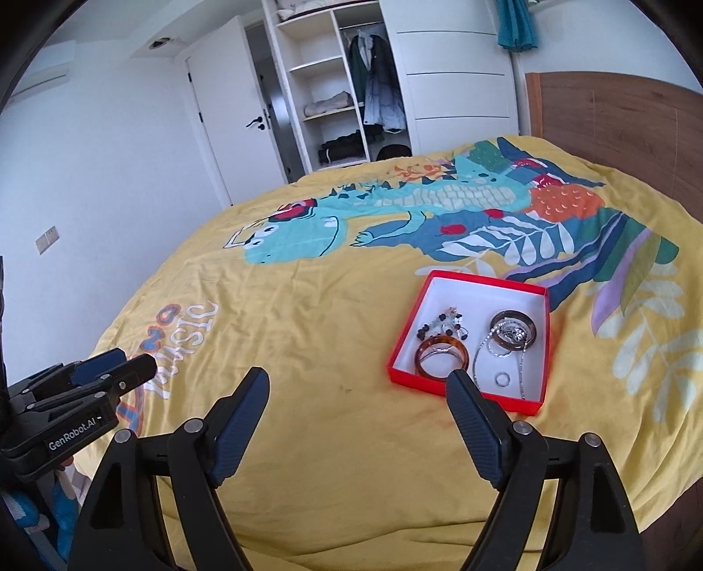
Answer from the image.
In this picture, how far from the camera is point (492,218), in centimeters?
60.2

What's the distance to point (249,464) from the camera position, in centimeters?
28.3

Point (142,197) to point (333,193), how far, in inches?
61.7

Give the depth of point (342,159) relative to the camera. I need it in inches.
65.6

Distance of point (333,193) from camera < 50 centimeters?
Nope.

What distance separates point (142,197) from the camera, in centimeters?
139.7

